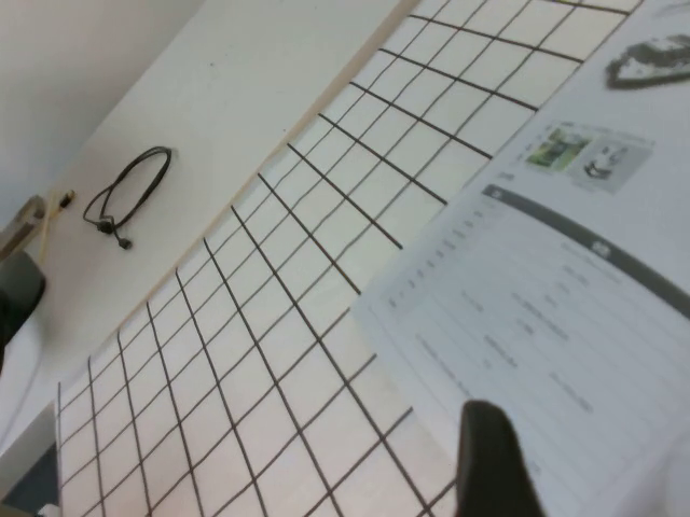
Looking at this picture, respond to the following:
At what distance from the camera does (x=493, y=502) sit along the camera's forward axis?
83 mm

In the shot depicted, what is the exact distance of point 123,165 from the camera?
91.6cm

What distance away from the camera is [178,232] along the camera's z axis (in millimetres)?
677

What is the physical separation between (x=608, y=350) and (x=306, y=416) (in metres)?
0.190

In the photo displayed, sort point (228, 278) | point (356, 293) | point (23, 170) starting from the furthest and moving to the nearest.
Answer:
point (23, 170)
point (228, 278)
point (356, 293)

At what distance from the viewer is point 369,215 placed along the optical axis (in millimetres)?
483

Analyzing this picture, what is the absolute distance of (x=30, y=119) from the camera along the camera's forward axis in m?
1.084

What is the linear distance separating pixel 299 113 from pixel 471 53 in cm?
20.0

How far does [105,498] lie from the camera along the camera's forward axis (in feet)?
1.587

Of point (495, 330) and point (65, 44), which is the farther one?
point (65, 44)

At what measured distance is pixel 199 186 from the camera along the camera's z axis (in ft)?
2.326

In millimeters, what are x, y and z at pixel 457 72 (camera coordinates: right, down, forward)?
(91, -159, 522)

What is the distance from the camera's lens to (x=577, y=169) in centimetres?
34.6

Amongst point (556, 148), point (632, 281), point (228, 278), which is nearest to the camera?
point (632, 281)

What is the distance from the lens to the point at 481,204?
0.393 meters

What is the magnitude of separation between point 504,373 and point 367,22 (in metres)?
0.495

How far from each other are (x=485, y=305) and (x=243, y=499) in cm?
19.1

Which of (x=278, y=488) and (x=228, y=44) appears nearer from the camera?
(x=278, y=488)

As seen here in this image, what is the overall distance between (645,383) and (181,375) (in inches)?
13.91

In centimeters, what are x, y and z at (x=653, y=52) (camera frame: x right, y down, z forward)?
(17.6, -12.5, 37.4)

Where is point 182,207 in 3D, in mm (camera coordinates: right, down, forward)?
(-173, -71, 705)

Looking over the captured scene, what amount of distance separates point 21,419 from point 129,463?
22.5 centimetres

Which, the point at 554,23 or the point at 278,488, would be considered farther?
the point at 554,23
